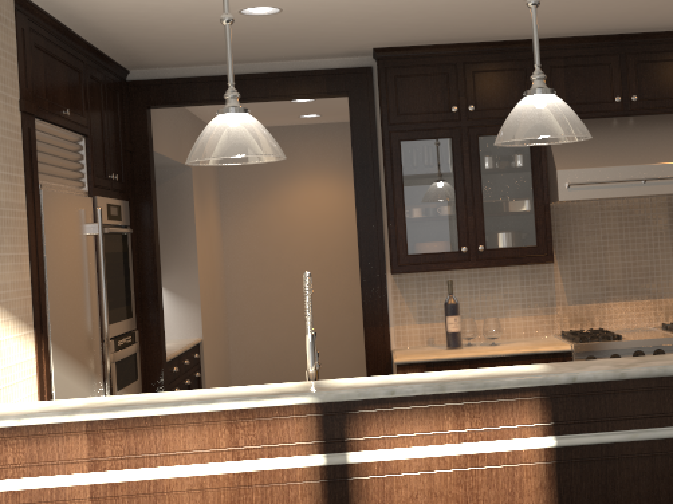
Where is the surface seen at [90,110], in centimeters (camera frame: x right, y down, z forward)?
(-120, -69, 589)

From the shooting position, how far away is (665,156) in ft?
20.4

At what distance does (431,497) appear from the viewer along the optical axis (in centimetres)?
352

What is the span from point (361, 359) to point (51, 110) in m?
5.59

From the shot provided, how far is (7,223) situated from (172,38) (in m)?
1.75

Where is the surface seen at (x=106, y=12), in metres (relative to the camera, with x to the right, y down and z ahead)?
(-0.99, -1.04, 5.20)

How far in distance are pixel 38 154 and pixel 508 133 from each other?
2.21 metres

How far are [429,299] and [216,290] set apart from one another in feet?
10.9

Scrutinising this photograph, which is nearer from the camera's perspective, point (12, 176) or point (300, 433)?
point (300, 433)

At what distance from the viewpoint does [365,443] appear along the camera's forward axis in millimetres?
3515

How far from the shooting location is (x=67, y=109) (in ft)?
17.6

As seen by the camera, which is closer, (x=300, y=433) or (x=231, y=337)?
(x=300, y=433)

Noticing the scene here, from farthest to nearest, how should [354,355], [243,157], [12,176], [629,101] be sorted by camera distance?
[354,355] → [629,101] → [12,176] → [243,157]

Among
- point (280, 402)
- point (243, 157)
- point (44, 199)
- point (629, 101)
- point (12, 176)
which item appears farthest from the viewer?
point (629, 101)

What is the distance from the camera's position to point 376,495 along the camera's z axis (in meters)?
3.53

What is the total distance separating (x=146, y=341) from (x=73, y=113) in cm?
174

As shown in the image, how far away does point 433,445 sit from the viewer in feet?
11.5

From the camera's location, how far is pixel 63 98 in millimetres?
5435

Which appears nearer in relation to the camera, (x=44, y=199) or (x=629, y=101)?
(x=44, y=199)

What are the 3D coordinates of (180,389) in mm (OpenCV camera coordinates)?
(-1010, 893, 7878)

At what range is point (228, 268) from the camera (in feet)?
34.1

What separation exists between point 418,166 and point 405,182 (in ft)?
0.38

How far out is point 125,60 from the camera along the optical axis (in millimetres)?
6493
